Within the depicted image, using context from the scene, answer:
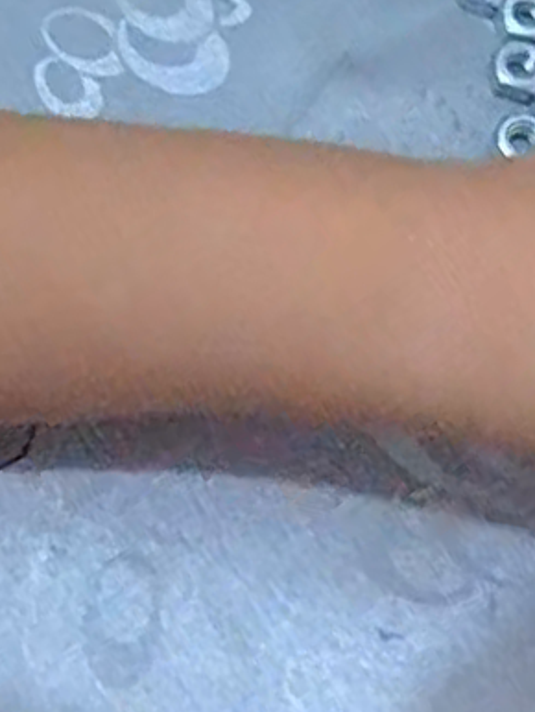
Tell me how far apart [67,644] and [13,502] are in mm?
28

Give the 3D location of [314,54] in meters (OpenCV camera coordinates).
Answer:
(0.011, -0.070, 0.264)

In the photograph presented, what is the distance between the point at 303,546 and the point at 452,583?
3.0cm

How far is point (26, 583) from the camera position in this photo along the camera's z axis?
0.22 m

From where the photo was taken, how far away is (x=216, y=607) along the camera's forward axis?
0.750ft

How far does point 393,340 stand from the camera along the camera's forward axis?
6.11 inches

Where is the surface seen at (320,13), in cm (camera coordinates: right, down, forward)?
(1.3, -8.1, 26.8)

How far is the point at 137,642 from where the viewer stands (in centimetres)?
22.4

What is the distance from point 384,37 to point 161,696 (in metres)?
0.15

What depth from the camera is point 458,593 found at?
233mm

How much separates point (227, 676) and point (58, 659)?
31 mm

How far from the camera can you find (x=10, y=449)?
23.0cm

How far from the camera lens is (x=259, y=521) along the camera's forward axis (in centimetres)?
23.5

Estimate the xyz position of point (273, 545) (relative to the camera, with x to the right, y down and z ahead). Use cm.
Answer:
(0.1, 3.6, 23.4)

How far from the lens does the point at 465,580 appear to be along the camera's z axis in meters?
0.23

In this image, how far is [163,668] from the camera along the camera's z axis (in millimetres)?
223

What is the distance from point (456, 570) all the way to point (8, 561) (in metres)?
0.09

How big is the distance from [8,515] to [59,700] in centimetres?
3.4

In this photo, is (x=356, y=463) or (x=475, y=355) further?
(x=356, y=463)
